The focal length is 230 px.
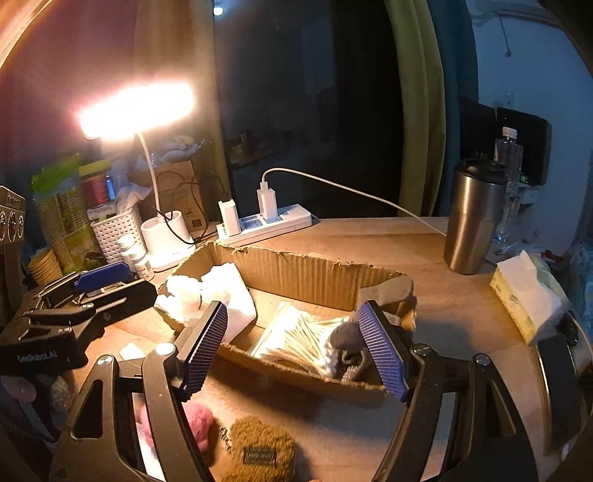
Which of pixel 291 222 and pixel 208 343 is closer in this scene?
pixel 208 343

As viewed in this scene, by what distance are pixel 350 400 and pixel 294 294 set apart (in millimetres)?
152

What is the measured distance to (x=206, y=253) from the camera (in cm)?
30.3

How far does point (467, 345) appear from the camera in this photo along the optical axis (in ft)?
0.601

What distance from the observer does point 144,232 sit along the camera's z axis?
372 mm

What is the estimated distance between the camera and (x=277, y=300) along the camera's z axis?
0.290 m

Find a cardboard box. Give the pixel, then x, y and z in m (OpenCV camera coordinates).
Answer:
(308, 274), at (0.018, 0.038, 0.262)

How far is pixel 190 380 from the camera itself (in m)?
0.064

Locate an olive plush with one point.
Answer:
(259,449)

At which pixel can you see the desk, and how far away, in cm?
(371,237), 40.9 cm

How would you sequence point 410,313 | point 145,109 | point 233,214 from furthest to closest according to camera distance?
1. point 233,214
2. point 145,109
3. point 410,313

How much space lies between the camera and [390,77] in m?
0.633

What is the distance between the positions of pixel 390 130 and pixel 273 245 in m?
0.676

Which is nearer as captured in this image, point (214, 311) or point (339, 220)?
point (214, 311)

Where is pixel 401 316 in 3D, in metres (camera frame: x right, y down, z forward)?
(0.103, 0.070, 0.192)

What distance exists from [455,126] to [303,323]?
98.1 cm

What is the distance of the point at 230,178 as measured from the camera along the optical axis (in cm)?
57.1

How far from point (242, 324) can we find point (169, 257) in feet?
0.767

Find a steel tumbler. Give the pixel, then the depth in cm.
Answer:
[471,219], 24.1 cm

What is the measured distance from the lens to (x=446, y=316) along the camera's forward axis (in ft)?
0.748

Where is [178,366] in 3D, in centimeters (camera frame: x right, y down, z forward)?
(-4.1, 4.5, 6.6)

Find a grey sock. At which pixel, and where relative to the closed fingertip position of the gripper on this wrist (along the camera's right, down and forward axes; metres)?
(348,337), offset (0.045, 0.042, 0.042)
